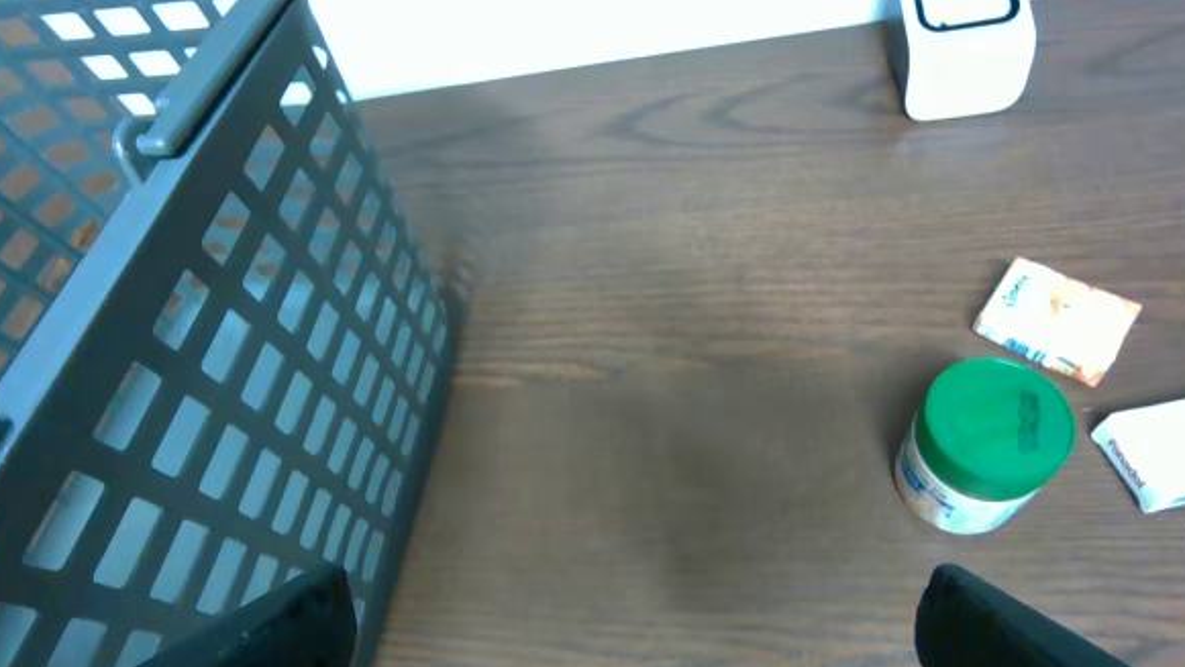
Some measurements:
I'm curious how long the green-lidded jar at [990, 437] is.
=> ~9.3 cm
